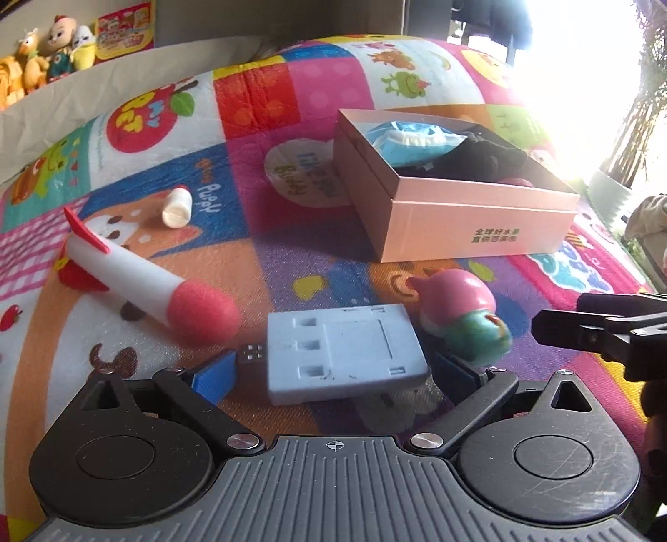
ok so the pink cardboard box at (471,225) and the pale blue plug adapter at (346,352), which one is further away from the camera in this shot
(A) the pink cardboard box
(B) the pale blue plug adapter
A
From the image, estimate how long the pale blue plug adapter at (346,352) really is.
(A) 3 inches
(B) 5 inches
A
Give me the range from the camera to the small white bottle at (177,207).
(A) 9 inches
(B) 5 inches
A
